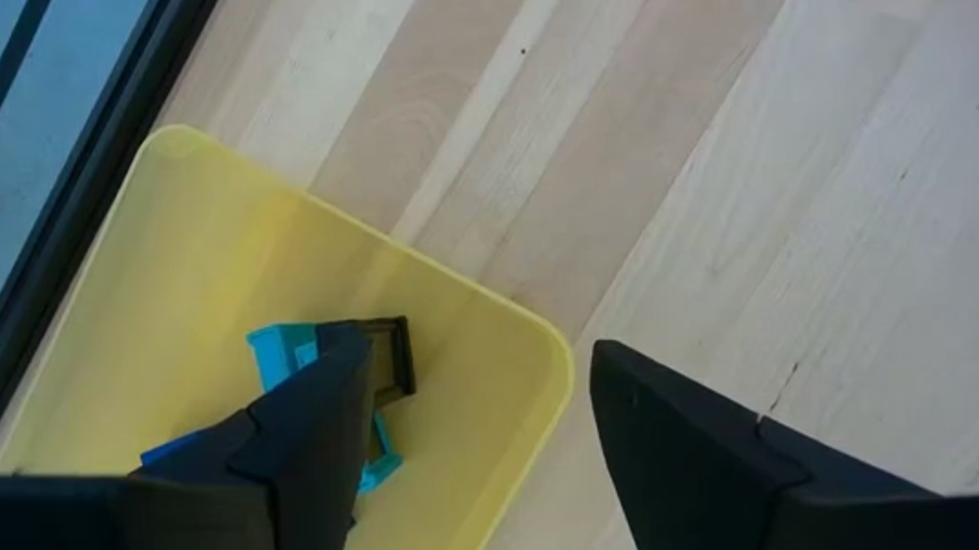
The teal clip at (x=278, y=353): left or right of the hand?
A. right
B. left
B
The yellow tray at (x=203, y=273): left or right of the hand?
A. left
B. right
A
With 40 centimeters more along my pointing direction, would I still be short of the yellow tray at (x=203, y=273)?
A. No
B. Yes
A
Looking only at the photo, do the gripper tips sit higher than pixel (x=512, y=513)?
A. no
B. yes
B
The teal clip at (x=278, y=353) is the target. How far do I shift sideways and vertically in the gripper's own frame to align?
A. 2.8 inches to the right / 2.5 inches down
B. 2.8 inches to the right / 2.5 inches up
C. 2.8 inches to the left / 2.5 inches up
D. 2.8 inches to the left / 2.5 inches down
D
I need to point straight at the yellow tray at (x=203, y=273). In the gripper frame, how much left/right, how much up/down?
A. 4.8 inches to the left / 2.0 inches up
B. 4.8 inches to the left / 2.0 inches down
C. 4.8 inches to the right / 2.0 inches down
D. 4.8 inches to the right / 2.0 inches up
B
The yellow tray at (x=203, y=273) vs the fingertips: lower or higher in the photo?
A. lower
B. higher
B
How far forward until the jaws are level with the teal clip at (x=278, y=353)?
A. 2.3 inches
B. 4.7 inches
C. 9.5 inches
B
